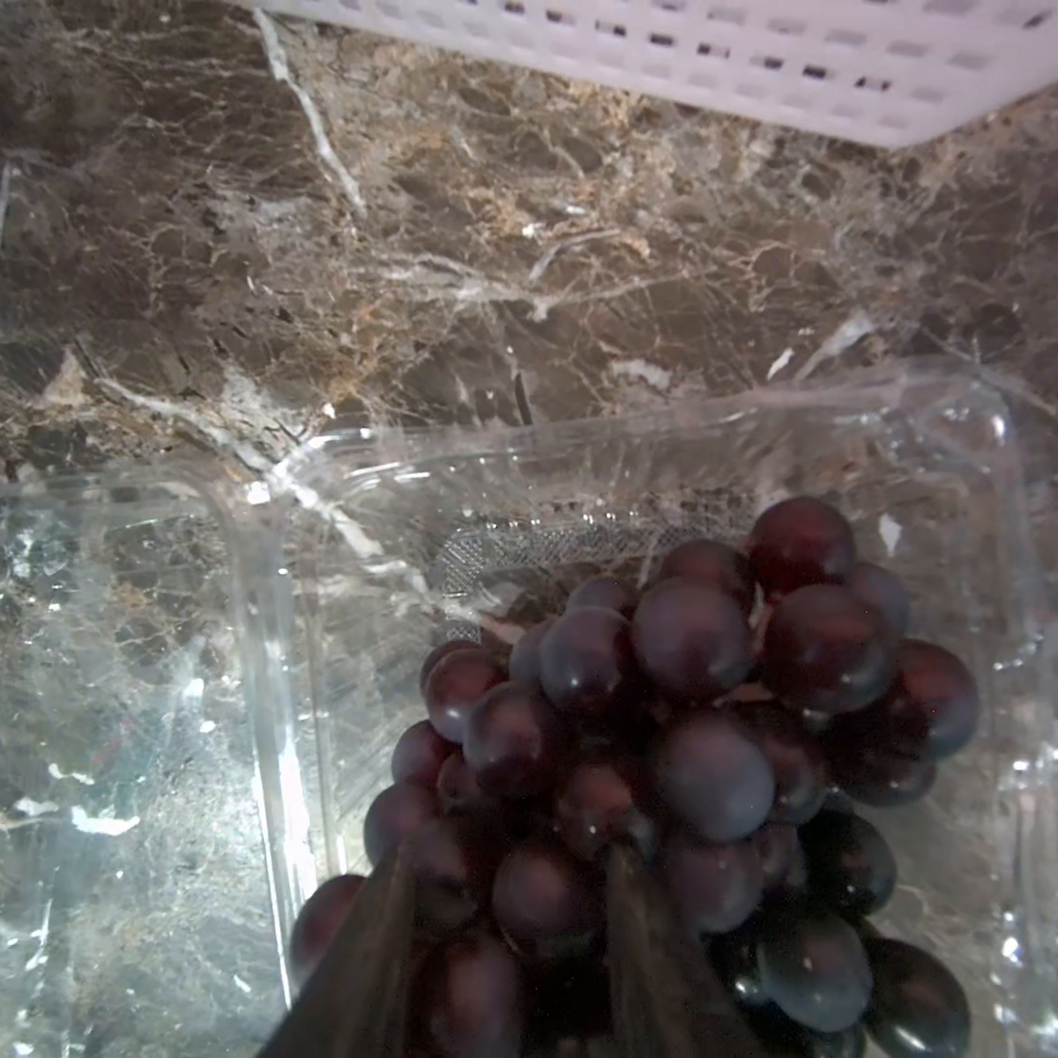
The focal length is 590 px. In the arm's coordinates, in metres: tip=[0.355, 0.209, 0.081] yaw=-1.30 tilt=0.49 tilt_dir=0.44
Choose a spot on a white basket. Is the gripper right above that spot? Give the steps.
White basket: at (869, 71)
Spot straight below the gripper: (530, 745)
Offset right in the picture: about 0.066 m
Offset up in the picture: about 0.136 m
Picture right, in the arm's axes = (cos(yaw), sin(yaw)) = (cos(-1.30), sin(-1.30)) = (0.267, -0.964)
Picture up, in the arm's axes = (-sin(yaw), cos(yaw)) = (0.964, 0.267)
Move = offset right * picture right + offset up * picture up = 0.066 * (0.267, -0.964) + 0.136 * (0.964, 0.267) = (0.149, -0.027) m
Target = tip + move = (0.355, 0.209) + (0.149, -0.027) = (0.504, 0.182) m
Length of the move = sqrt(0.149^2 + (-0.027)^2) = 0.151 m
Lined up (within 0.02 m)? 0.151 >= 0.02, so no
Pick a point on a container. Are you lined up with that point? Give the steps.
Container: at (175, 629)
Spot straight below the gripper: (530, 745)
Offset right in the picture: about -0.103 m
Offset up in the picture: about 0.028 m
Picture right, in the arm's axes = (cos(yaw), sin(yaw)) = (cos(-1.30), sin(-1.30)) = (0.267, -0.964)
Picture up, in the arm's axes = (-sin(yaw), cos(yaw)) = (0.964, 0.267)
Move = offset right * picture right + offset up * picture up = -0.103 * (0.267, -0.964) + 0.028 * (0.964, 0.267) = (-0.001, 0.107) m
Target = tip + move = (0.355, 0.209) + (-0.001, 0.107) = (0.354, 0.316) m
Length of the move = sqrt((-0.001)^2 + 0.107^2) = 0.107 m
Lined up (within 0.02 m)? 0.107 >= 0.02, so no
